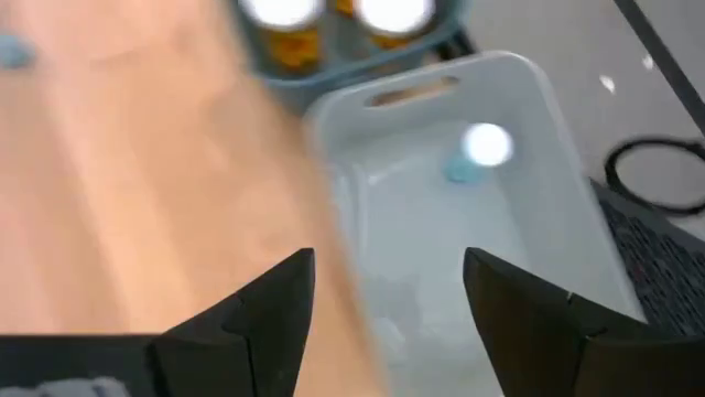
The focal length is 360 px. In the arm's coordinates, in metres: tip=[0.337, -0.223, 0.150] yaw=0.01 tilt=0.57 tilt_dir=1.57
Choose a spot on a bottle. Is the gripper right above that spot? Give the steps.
Bottle: pixel (394, 20)
Where the gripper would land: (366, 270)
Error right in the picture ≈ 0.016 m
Error up in the picture ≈ 0.151 m
Picture right, in the arm's axes = (cos(yaw), sin(yaw)) = (cos(0.01), sin(0.01)) = (1.000, 0.010)
Picture up, in the arm's axes = (-sin(yaw), cos(yaw)) = (-0.010, 1.000)
Move = error right × picture right + error up × picture up = 0.016 × (1.000, 0.010) + 0.151 × (-0.010, 1.000) = (0.014, 0.151) m
New position = tip + move = (0.337, -0.223) + (0.014, 0.151) = (0.351, -0.072) m
Length of the move = √(0.014² + 0.151²) = 0.152 m
Lined up (within 0.02 m)? 0.152 ≥ 0.02, so no
